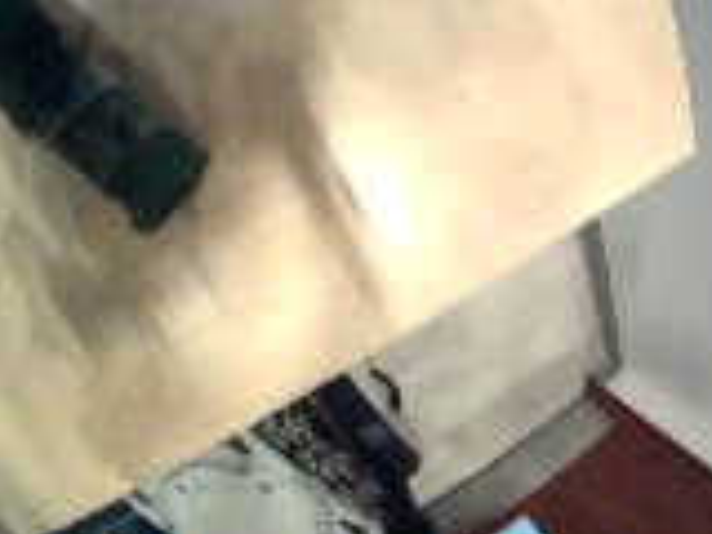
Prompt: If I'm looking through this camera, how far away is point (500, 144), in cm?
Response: Approximately 11.8 cm.

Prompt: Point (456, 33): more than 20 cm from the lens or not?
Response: no

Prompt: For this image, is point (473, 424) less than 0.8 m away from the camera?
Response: no

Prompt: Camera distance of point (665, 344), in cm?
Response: Point (665, 344) sits about 75.1 cm away.

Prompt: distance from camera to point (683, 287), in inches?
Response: The depth is 23.1 in.

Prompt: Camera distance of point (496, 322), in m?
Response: About 1.004 m.

